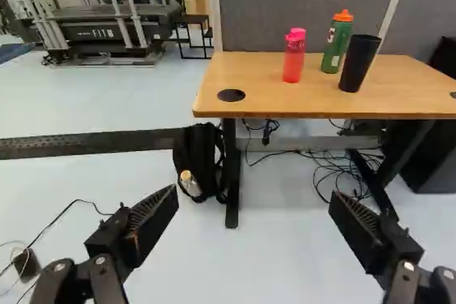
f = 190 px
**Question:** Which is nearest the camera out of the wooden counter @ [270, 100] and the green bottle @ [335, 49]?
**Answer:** The wooden counter is closer to the camera.

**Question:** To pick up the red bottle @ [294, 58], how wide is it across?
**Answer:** About 0.069 m, judging by the image.

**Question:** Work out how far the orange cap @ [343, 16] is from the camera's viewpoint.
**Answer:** I'd estimate 0.687 m.

